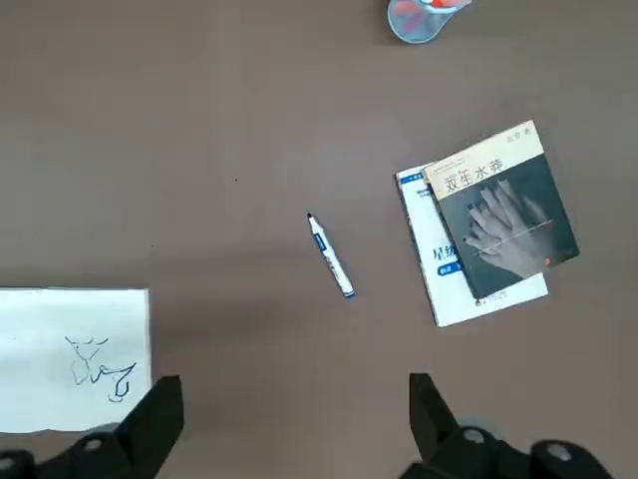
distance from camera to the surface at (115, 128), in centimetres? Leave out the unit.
54.4

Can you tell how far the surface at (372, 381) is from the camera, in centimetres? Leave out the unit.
58.9

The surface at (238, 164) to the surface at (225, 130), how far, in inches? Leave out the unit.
2.0

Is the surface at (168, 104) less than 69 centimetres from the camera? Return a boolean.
True

